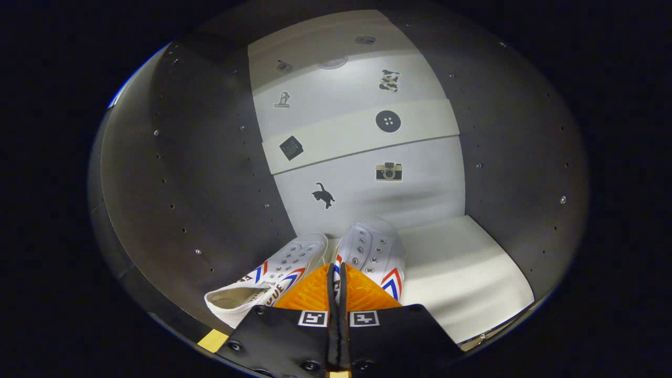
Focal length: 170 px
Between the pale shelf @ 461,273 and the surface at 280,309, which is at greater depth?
pale shelf @ 461,273
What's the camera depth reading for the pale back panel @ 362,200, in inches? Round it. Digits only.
10
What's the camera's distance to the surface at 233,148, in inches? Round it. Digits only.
8
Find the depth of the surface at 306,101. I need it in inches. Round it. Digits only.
9
